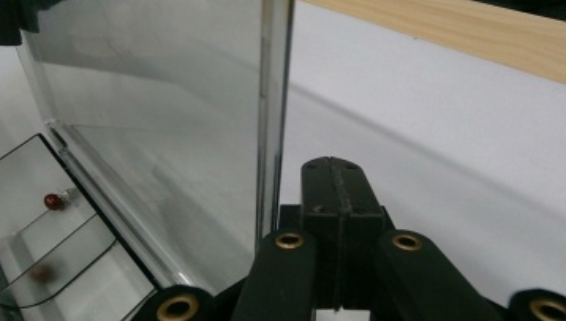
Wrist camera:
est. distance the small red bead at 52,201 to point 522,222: 25.2 cm
